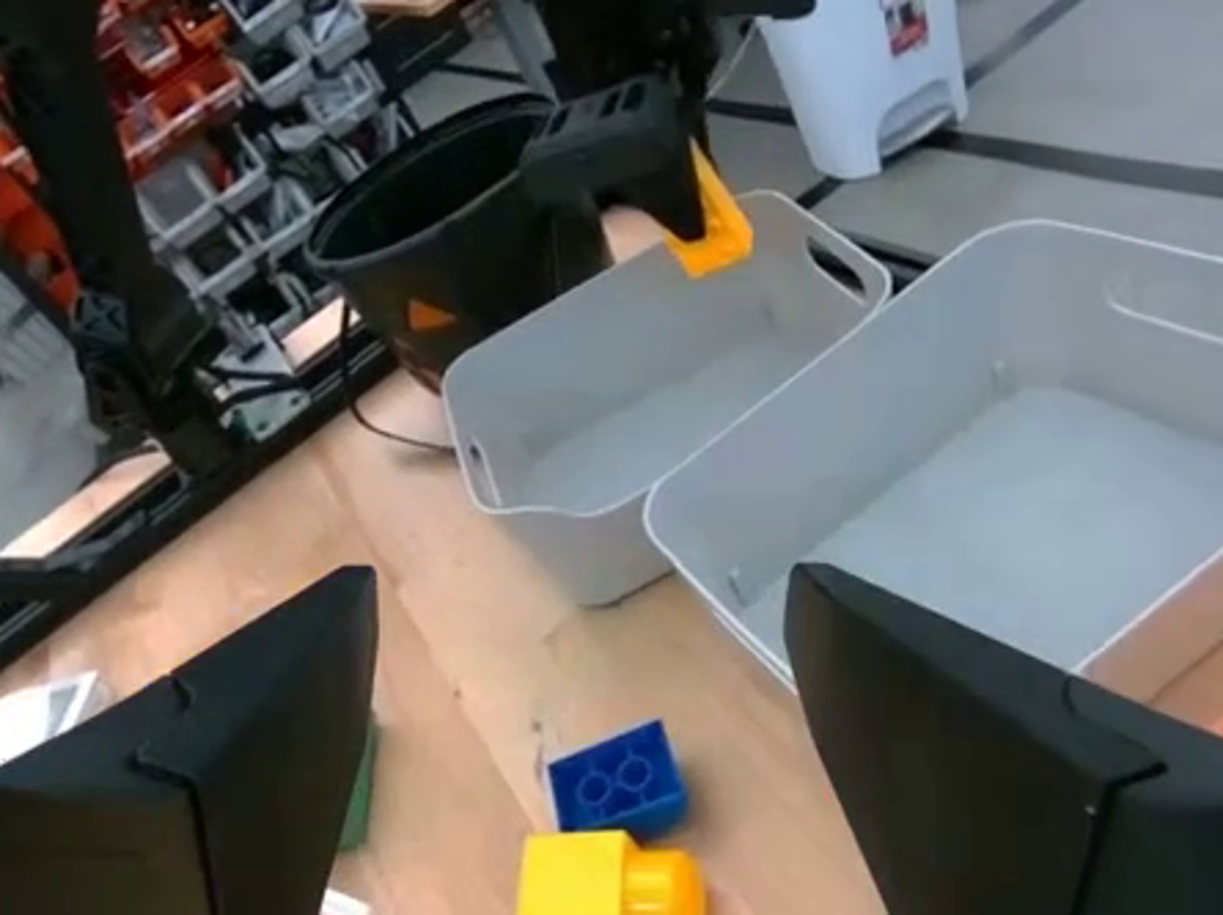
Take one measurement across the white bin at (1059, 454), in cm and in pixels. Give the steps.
True size ≈ 15.3 cm
Edge pixels: (909, 290), (1196, 655)
Apparent size = √((1196 − 909)² + (655 − 290)²) = 464 px
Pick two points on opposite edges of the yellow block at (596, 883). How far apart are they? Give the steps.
True size ≈ 6.0 cm
Edge pixels: (520, 883), (702, 883)
Apparent size = 702 − 520 = 182 px
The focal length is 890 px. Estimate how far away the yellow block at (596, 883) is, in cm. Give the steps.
Depth = focal length × true size / apparent size = 890 × 6.0 / 182 = 29.3 cm
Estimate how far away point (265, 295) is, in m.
2.26
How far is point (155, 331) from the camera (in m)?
0.58
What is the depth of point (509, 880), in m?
0.34
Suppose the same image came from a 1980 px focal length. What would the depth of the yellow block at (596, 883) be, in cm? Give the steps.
Depth = focal length × true size / apparent size = 1980 × 6.0 / 182 = 65.3 cm
